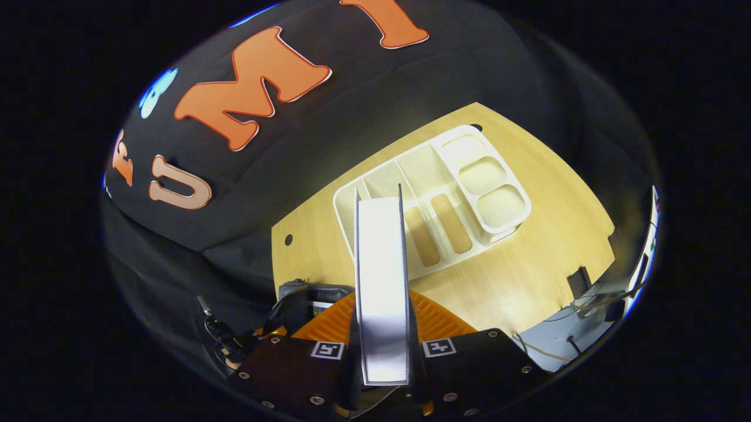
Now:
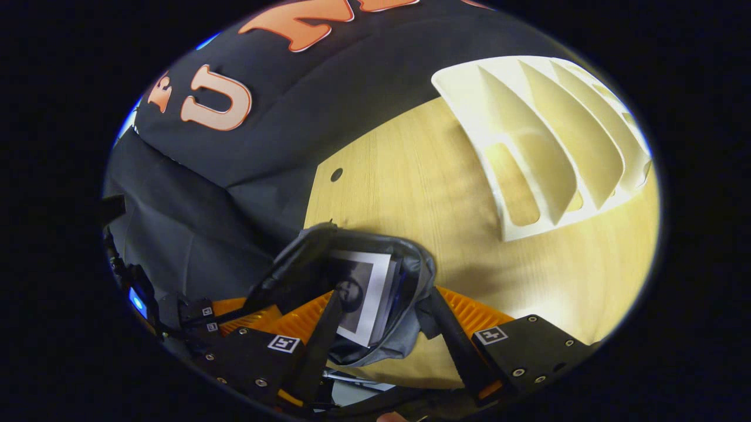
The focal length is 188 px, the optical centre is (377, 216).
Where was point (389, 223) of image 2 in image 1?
[333, 276]
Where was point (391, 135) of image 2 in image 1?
[320, 205]
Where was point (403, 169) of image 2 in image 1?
[332, 238]
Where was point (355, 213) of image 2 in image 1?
[309, 268]
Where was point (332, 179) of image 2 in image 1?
[286, 243]
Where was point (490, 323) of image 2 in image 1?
on the gripper
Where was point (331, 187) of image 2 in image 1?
[287, 250]
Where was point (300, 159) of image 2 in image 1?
[256, 225]
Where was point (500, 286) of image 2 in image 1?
hidden
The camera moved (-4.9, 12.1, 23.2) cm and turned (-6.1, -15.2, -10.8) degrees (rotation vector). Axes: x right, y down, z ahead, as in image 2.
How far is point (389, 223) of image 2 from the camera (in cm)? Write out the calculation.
Match in image 1: (333, 276)
Lens distortion: too large to triangulate
Estimated depth ~ 36.5 cm
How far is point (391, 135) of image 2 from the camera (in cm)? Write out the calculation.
Match in image 1: (320, 205)
Lens distortion: too large to triangulate
Estimated depth ~ 49.7 cm
